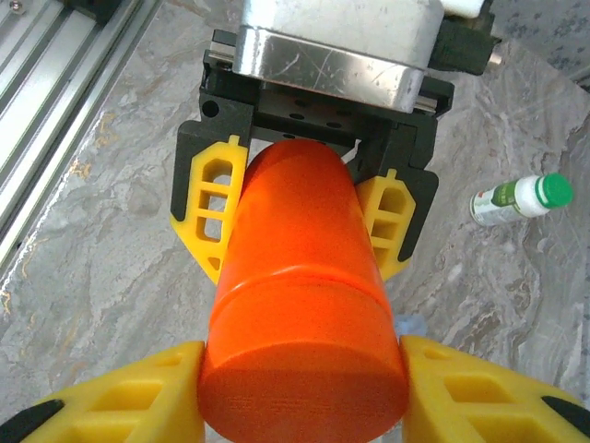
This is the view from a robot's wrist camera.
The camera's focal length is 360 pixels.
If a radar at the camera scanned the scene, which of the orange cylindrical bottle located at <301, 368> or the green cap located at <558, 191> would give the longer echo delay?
The green cap

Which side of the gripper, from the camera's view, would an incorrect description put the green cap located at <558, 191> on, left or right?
Left

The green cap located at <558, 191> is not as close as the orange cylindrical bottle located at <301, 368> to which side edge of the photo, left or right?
Left

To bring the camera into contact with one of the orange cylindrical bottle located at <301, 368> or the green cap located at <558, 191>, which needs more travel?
The green cap

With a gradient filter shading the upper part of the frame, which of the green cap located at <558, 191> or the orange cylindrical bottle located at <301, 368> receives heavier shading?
The green cap

